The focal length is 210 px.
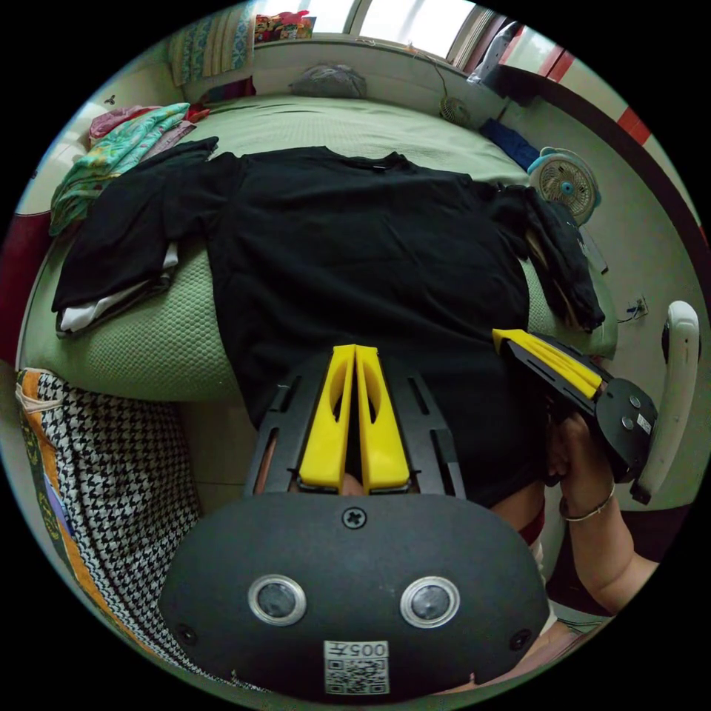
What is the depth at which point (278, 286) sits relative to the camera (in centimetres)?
22.0

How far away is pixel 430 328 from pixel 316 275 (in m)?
0.15

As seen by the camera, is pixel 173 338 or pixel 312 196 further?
pixel 312 196

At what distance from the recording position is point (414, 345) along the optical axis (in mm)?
228

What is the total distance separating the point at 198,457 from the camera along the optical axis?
0.54 metres

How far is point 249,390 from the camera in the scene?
20.6cm

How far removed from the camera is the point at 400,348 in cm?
22.6

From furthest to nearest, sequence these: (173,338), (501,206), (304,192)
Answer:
(501,206), (304,192), (173,338)

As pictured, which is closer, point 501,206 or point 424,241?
point 424,241

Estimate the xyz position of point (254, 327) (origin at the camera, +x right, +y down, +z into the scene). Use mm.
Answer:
(-116, -38, 210)

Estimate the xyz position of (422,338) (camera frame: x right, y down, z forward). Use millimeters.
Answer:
(72, -27, 231)

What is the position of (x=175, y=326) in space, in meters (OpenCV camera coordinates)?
(-0.227, -0.044, 0.194)

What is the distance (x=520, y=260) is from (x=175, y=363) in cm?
59.3

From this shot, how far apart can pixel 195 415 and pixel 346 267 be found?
0.71 meters

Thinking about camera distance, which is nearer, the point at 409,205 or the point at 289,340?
the point at 289,340

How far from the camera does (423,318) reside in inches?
9.43

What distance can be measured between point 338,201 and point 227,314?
225mm

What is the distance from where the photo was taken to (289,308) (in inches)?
8.65

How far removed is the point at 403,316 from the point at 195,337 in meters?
0.25

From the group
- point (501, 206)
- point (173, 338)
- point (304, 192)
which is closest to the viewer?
point (173, 338)

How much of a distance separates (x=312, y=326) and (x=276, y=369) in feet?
0.20

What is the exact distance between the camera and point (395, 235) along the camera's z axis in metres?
0.26

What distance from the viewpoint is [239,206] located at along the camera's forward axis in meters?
0.22
